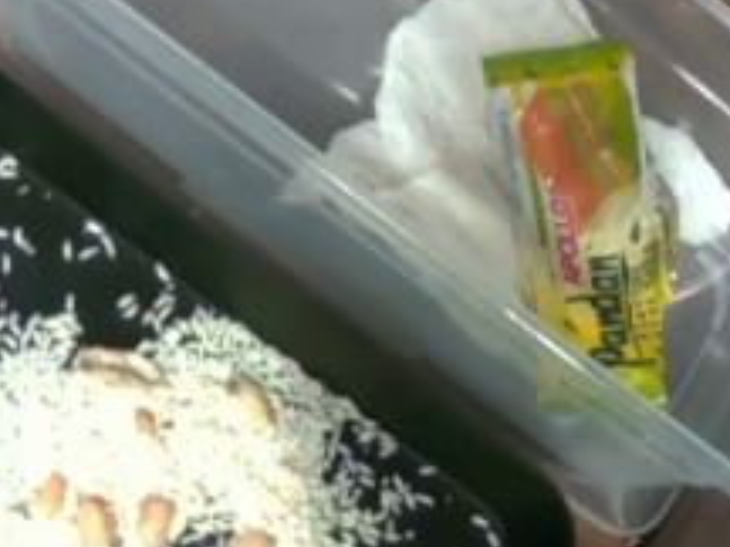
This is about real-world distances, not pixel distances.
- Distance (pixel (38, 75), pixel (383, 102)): 0.121 m.
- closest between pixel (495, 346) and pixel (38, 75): Pixel (495, 346).
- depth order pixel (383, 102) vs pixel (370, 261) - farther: Pixel (383, 102).
